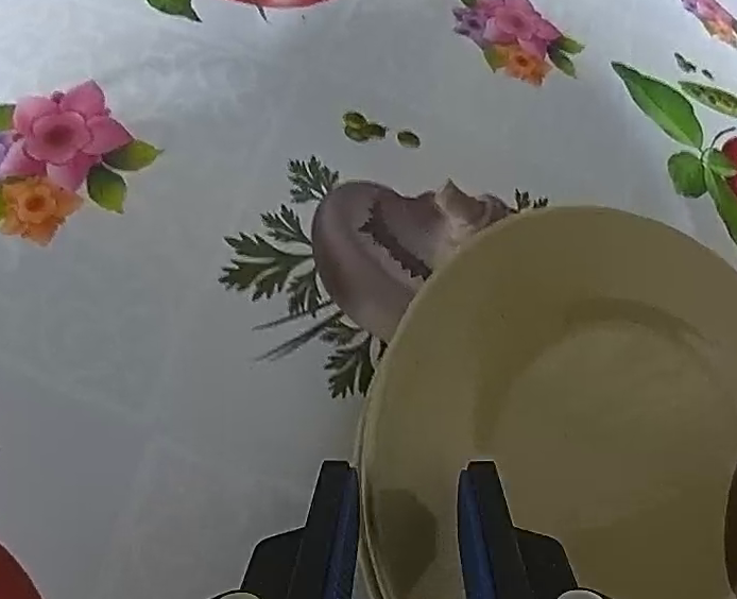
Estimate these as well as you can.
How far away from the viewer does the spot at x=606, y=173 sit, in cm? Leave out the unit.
22.8

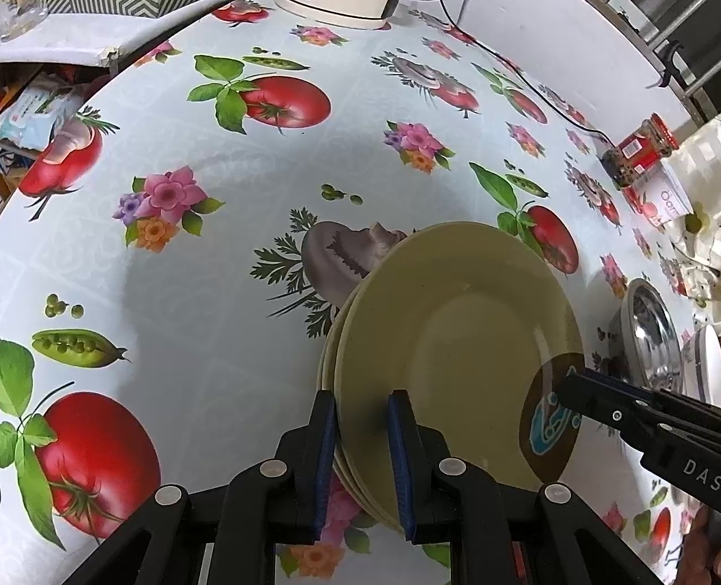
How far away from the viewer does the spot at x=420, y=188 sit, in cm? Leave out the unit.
22.7

